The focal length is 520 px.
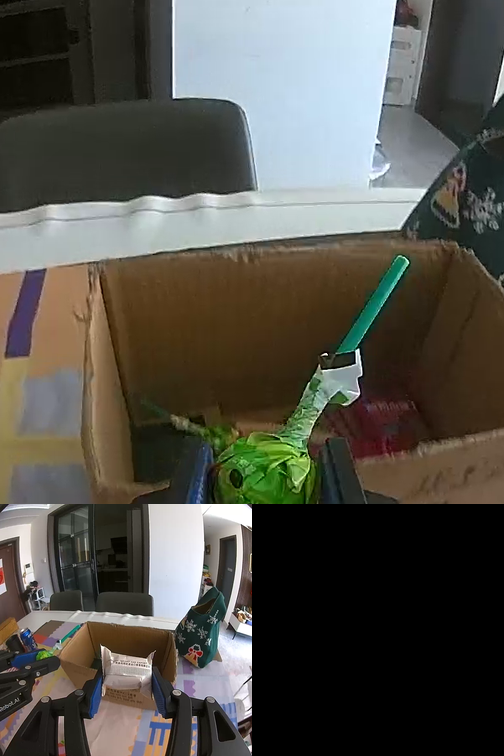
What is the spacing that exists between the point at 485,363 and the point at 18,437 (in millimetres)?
341

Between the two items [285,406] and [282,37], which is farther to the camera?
[282,37]

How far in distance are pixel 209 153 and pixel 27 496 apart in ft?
1.644

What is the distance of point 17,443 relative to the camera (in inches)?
13.57

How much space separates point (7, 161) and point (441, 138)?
2928 mm

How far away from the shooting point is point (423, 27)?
3225 mm

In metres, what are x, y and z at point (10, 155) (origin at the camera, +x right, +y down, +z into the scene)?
(-0.328, -0.140, 0.643)

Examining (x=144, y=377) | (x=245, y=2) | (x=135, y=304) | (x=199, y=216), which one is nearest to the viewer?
(x=135, y=304)

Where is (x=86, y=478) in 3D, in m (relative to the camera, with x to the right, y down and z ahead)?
(-0.119, 0.157, 0.326)

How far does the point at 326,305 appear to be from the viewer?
12.84 inches

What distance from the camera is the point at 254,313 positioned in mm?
320

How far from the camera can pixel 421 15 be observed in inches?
126.71

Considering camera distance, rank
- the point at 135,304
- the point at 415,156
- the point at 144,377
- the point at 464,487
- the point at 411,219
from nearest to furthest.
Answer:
the point at 464,487 < the point at 135,304 < the point at 144,377 < the point at 411,219 < the point at 415,156

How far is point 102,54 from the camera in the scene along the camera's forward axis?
1454mm

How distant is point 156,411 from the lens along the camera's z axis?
350 mm

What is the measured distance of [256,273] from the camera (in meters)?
0.302

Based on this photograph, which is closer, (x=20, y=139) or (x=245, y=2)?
(x=20, y=139)

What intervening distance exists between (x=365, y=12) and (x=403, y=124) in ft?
6.717

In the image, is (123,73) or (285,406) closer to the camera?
(285,406)

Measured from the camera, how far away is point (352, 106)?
1452 mm

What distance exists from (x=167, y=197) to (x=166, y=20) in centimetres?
75.0

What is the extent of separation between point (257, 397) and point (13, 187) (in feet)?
1.568

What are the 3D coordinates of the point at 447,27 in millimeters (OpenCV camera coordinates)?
(1320, -1588, 3157)
